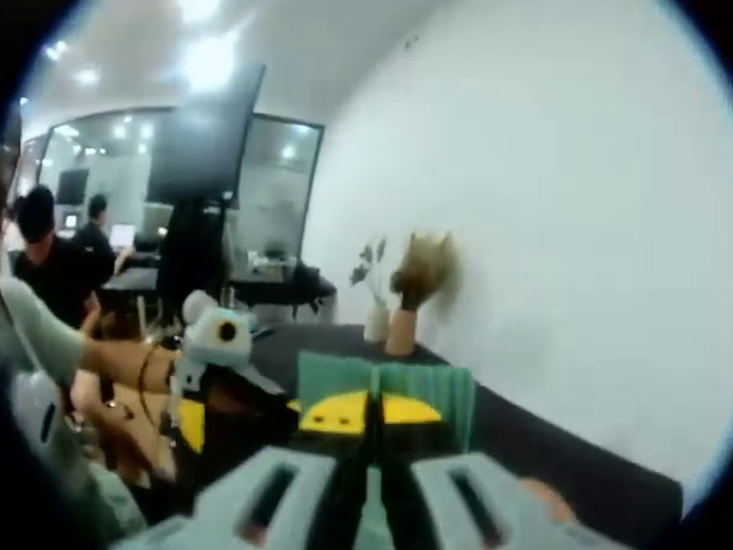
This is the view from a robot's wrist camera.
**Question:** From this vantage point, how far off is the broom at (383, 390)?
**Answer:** About 11.4 centimetres.

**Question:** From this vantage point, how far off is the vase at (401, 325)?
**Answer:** About 70.6 centimetres.

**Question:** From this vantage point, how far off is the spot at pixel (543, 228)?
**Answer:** About 46.1 centimetres.

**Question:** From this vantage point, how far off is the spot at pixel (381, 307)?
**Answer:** About 80.5 centimetres.

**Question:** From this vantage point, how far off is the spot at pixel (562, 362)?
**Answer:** About 39.0 centimetres.

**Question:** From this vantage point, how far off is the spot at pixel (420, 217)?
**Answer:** About 88.7 centimetres.

